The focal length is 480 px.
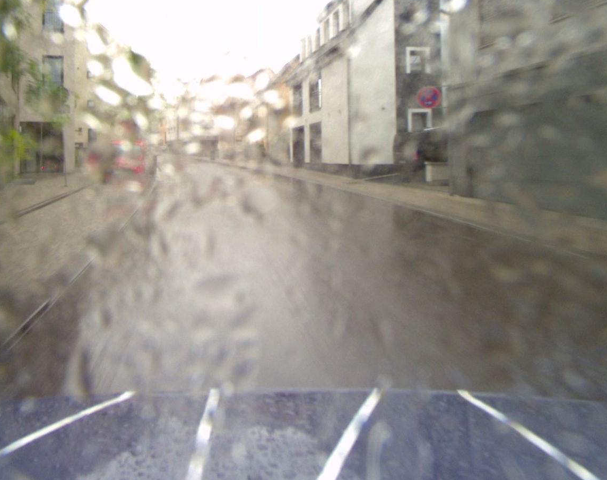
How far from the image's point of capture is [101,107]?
4349cm

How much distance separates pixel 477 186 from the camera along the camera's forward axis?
13.3 m

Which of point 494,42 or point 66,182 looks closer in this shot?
point 494,42

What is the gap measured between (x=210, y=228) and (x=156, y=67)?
650 inches

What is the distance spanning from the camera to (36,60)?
65.6ft

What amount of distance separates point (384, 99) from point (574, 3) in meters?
11.5

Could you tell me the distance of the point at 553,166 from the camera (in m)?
10.7

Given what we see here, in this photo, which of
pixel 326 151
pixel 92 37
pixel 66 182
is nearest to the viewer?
pixel 66 182

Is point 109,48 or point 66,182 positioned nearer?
point 66,182

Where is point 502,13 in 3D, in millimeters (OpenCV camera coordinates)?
(4550, -5318, 11576)

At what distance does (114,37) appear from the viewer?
140 feet

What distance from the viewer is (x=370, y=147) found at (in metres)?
21.2

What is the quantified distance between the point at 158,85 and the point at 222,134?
34499 millimetres

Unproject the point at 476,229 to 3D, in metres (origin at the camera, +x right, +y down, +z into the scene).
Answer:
(3.14, -0.30, 10.11)

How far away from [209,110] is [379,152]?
50.4 meters

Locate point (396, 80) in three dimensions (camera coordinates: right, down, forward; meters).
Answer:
(3.83, -6.91, 21.03)

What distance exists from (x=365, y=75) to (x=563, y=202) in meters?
11.9

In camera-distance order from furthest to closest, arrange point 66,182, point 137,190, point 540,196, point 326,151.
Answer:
point 326,151 → point 66,182 → point 137,190 → point 540,196

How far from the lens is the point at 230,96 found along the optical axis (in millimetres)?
57357

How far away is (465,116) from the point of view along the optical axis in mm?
13159

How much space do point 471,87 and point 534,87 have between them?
2.23 m

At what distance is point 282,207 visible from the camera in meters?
12.4

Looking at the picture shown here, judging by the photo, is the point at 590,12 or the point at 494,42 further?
the point at 494,42
